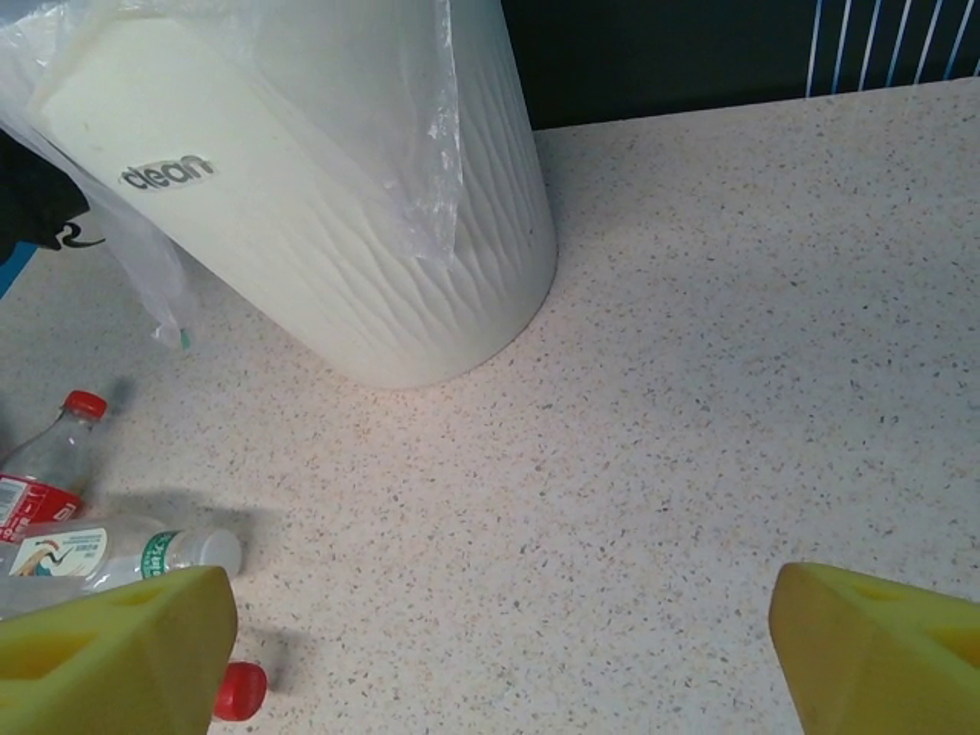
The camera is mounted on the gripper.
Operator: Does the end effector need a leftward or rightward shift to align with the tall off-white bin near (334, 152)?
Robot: left
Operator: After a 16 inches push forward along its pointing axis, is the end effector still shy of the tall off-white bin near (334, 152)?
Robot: no
